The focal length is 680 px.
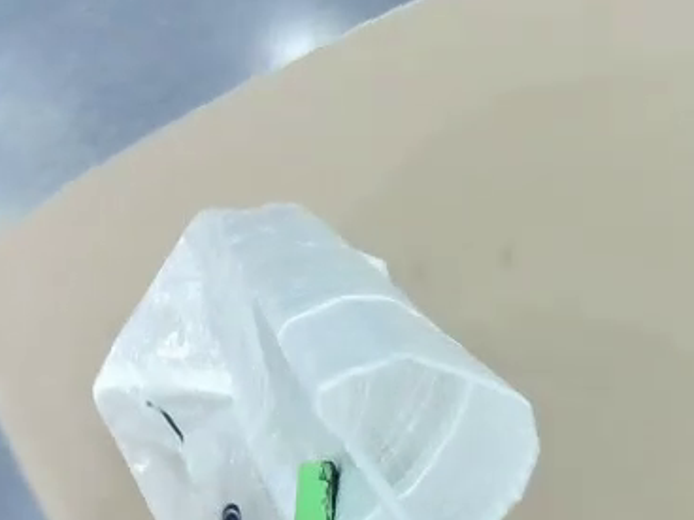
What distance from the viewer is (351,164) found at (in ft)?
1.492

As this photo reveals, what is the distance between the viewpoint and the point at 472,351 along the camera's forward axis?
1.442 feet

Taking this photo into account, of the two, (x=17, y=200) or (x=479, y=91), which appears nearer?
(x=479, y=91)

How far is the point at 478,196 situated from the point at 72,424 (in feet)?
1.053

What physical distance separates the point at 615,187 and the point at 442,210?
0.402ft

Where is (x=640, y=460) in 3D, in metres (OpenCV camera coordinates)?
(0.201, 0.135, 0.425)

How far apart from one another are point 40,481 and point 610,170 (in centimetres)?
45.9

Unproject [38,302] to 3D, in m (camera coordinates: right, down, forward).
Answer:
(-0.220, 0.027, 0.454)

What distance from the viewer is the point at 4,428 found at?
0.446 metres

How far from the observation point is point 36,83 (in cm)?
143.6

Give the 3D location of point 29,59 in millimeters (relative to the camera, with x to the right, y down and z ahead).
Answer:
(-742, -483, 1445)

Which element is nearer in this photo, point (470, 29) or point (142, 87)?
point (470, 29)

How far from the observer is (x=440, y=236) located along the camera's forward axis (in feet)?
1.468

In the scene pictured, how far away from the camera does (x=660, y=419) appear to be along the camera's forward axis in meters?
0.427

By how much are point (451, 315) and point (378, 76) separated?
0.560 ft

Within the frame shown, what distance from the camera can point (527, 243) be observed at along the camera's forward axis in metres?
0.444

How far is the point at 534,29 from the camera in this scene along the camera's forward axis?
458 millimetres

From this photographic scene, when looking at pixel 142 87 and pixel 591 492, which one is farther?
pixel 142 87

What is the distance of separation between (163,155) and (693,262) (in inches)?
14.78

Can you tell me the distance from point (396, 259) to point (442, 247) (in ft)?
0.101

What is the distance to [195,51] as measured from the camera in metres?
1.415
